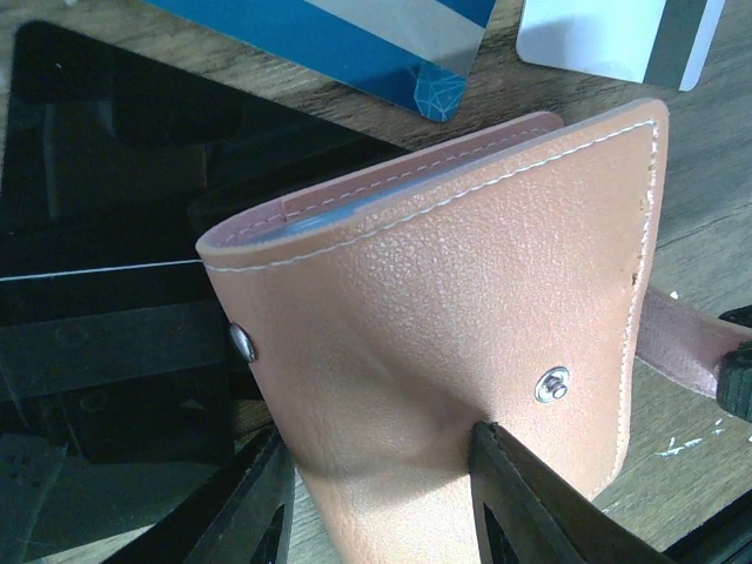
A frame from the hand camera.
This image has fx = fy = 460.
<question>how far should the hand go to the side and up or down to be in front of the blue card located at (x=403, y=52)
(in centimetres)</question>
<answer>It needs 0.3 cm to the right and 7.5 cm up.</answer>
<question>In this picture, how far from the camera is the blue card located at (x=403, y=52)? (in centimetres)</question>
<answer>Roughly 7.6 cm from the viewpoint.</answer>
